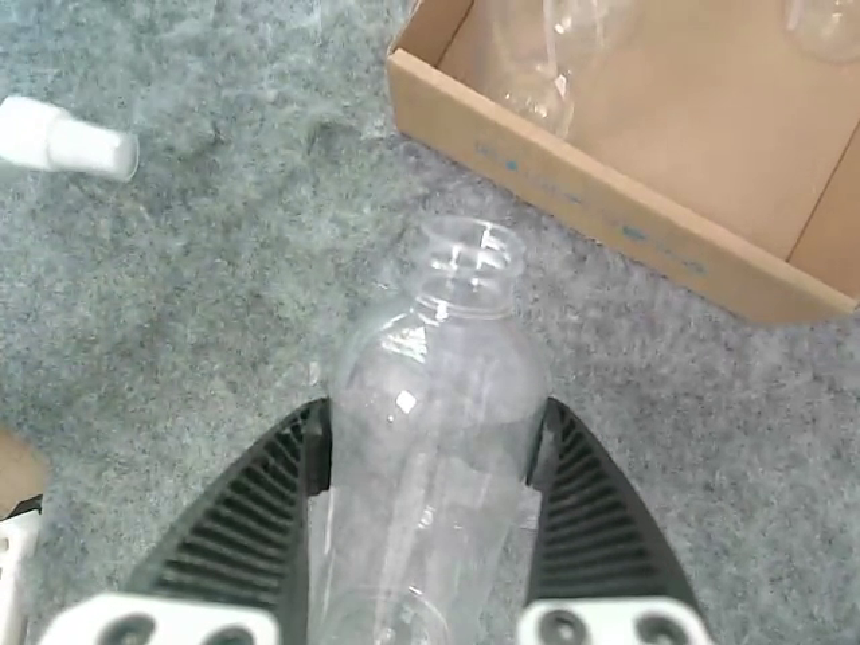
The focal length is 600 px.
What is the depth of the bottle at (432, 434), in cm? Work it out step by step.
True size ≈ 4.4 cm
Edge pixels: (332, 426), (534, 444)
Size in the image = √((534 - 332)² + (444 - 426)²) = 203 px
Distance from the camera = focal length × true size / size in the image = 600 × 4.4 / 203 = 13.0 cm
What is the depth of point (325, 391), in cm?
22.4
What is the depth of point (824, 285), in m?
0.170
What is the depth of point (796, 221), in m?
0.227
